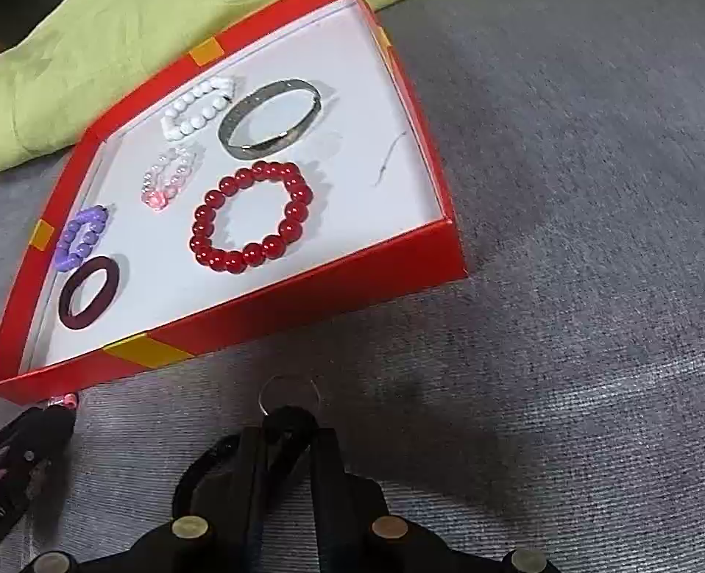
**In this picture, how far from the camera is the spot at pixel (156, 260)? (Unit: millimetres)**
219mm

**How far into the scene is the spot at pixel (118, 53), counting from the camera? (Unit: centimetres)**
31.6cm

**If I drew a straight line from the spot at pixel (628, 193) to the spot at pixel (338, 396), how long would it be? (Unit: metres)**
0.127m

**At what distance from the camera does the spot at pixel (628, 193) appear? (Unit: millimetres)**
140mm

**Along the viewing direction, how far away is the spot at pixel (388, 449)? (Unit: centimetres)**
12.8cm

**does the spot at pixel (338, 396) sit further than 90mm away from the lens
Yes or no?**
Yes

